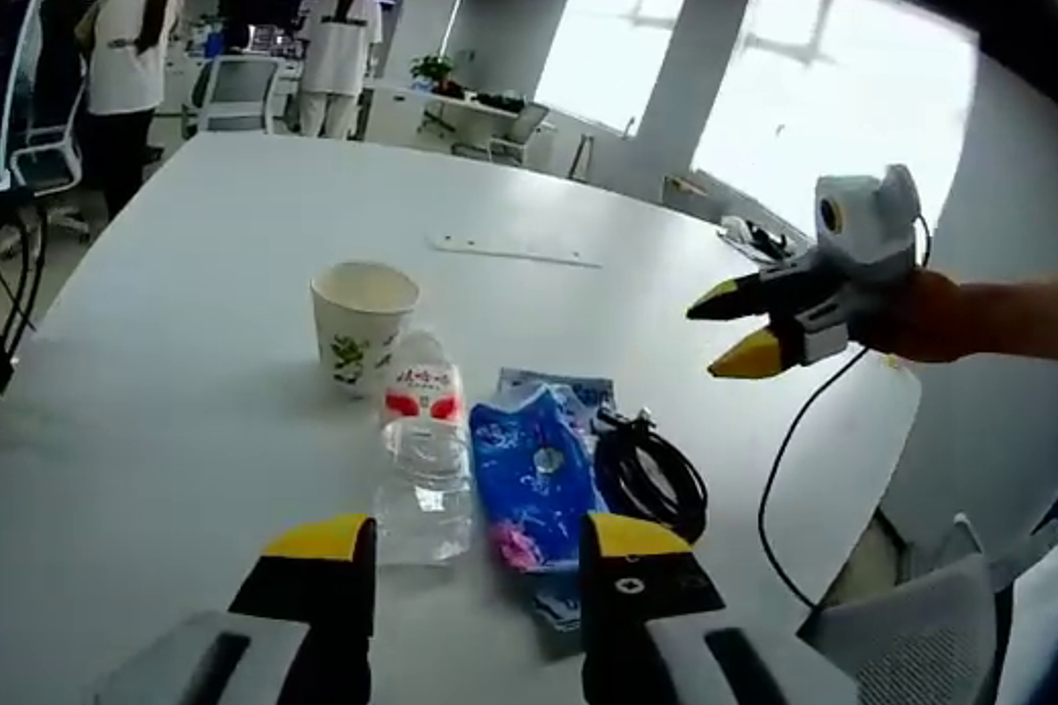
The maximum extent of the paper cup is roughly 3.4 inches.
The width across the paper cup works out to 2.3 inches.
